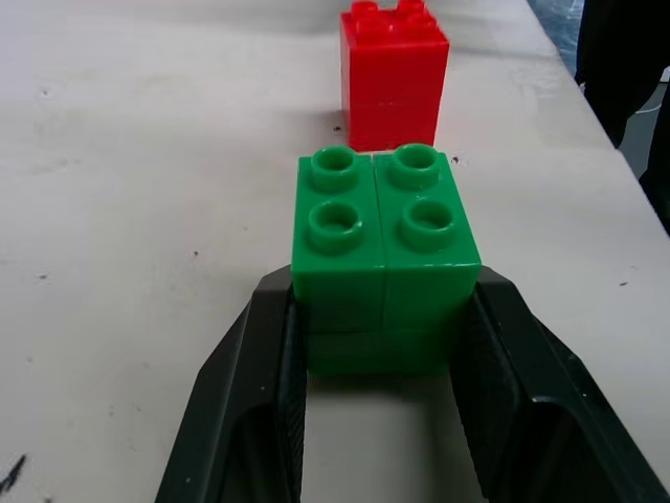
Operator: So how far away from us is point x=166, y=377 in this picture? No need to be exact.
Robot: About 9 cm.
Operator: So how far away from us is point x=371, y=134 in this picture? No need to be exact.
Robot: About 14 cm.
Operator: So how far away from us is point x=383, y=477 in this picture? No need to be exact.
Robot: About 8 cm.
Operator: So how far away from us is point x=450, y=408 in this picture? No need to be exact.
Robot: About 8 cm.
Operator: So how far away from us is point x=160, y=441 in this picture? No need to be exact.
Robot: About 8 cm.
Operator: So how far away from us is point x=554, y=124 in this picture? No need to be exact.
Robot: About 16 cm.
